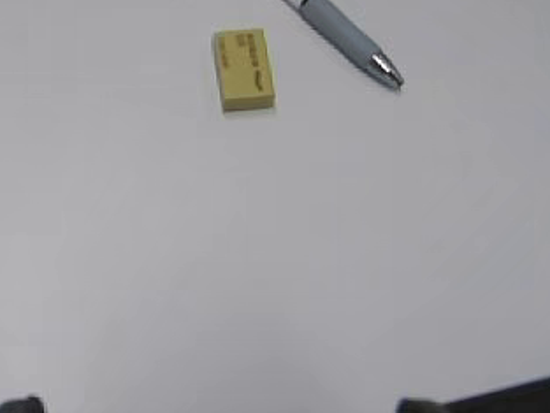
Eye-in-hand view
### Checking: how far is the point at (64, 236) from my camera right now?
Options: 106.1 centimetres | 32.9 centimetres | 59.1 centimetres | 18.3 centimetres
32.9 centimetres

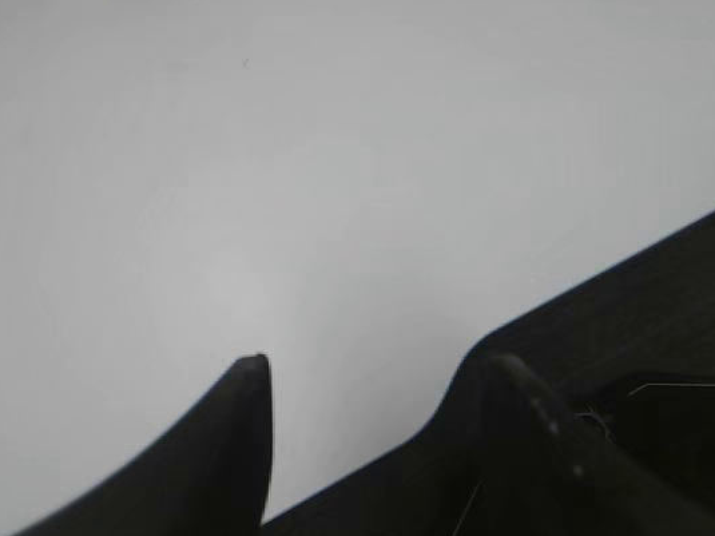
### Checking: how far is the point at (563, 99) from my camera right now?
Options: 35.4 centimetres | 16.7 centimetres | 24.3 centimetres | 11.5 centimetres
35.4 centimetres

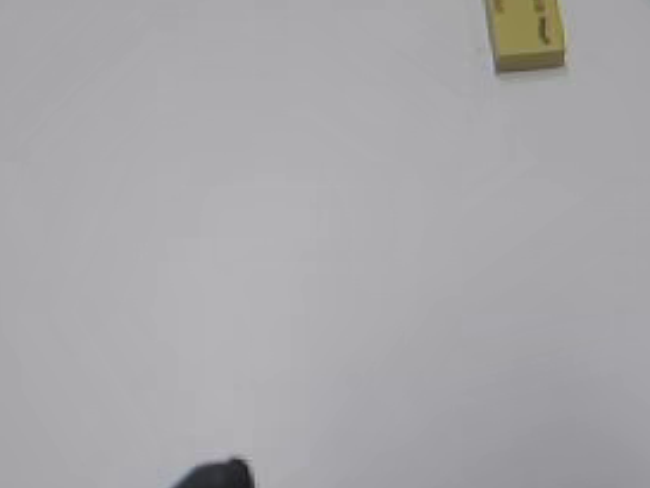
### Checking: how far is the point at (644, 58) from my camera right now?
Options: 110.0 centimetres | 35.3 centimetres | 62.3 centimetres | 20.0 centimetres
35.3 centimetres

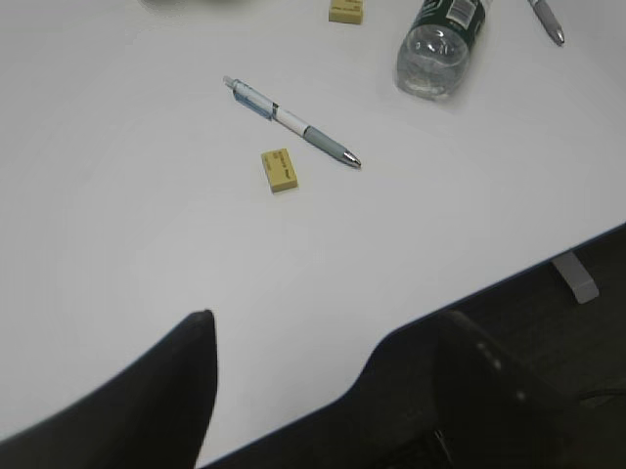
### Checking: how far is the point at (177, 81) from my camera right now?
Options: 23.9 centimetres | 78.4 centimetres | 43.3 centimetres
43.3 centimetres

